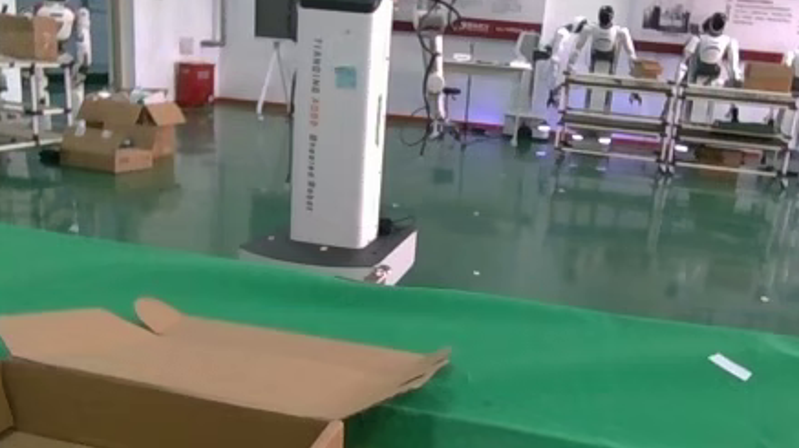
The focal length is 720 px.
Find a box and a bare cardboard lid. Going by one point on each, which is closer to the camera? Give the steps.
Box: at (763, 77), depth ~ 573.8 cm
Bare cardboard lid: at (271, 370), depth ~ 56.7 cm
Depths: 56.7 < 573.8
Closer to the camera: bare cardboard lid
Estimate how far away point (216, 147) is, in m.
5.493
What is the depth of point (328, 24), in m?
2.472
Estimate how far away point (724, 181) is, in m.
5.569
